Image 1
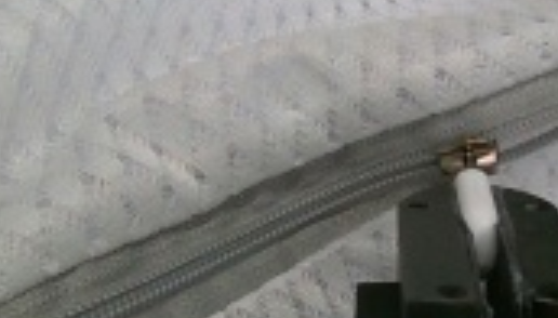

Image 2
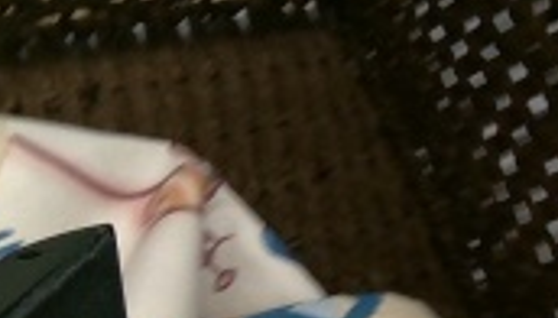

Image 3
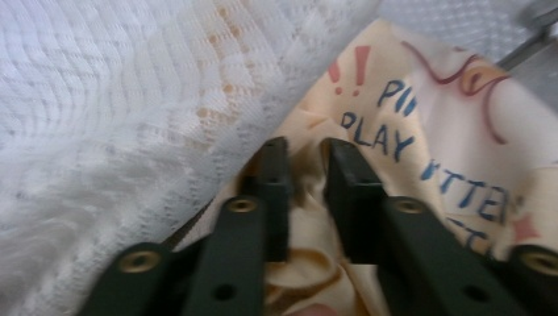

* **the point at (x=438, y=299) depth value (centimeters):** 4.8
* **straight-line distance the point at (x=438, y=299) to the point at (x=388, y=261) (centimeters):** 2.1
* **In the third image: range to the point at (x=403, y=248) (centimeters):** 6.3
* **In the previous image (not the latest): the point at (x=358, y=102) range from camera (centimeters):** 29.5
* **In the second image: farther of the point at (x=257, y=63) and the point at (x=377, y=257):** point at (x=257, y=63)
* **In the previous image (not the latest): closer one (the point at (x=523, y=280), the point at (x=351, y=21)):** point at (x=523, y=280)
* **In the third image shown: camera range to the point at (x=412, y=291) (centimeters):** 5.6
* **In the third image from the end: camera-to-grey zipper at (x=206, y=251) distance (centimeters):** 10.9
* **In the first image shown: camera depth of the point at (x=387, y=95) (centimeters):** 11.1
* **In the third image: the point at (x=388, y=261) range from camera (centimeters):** 6.9
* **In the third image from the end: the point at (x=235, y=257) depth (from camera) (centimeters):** 11.2
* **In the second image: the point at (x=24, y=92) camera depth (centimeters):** 28.6
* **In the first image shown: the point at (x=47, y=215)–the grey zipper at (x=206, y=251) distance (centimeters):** 2.2
